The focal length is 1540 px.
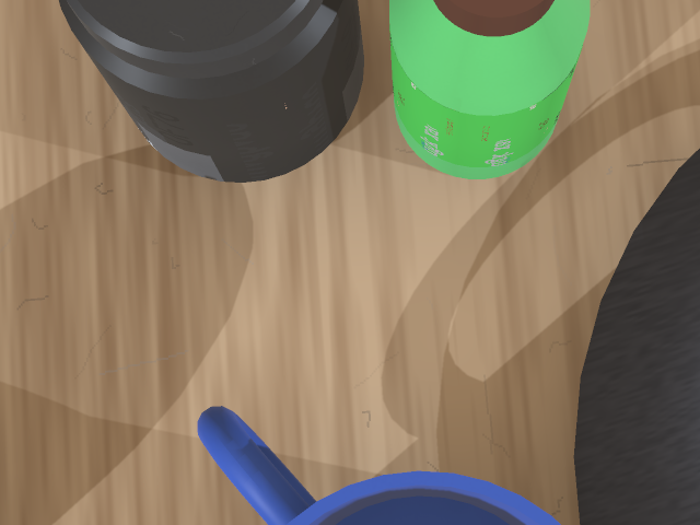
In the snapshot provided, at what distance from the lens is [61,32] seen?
45.6 centimetres

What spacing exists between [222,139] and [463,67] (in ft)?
0.228

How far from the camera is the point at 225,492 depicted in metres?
0.430

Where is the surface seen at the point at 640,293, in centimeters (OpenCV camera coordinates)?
(7.8, 0.8, 41.8)

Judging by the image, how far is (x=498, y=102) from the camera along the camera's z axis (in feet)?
1.195

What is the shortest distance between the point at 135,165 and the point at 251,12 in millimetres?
120

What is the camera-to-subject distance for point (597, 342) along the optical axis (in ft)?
1.359

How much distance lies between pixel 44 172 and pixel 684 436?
19.6cm

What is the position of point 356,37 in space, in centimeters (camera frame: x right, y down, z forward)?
(0.2, -5.8, 40.1)

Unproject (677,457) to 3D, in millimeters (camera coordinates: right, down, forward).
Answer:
(88, 52, 415)

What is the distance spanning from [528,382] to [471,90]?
0.341ft

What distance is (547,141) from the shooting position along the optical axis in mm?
443

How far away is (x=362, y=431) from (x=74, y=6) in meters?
0.152

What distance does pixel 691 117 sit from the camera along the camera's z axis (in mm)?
443

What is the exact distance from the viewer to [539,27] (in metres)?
0.349

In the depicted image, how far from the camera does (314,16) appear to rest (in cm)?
35.4

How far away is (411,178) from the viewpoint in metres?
0.444
